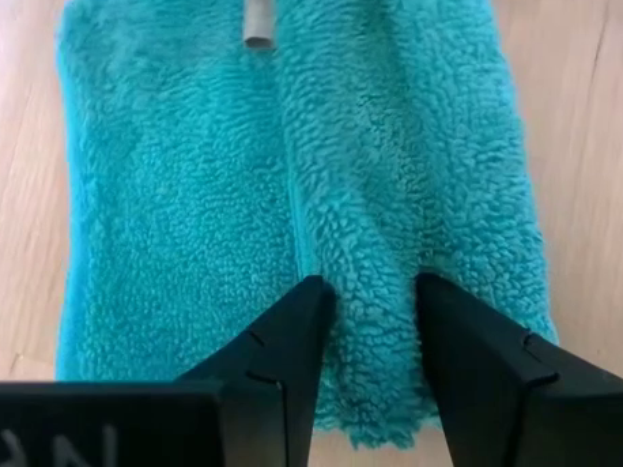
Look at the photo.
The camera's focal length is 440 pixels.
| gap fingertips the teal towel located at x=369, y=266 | 1.6 centimeters. |
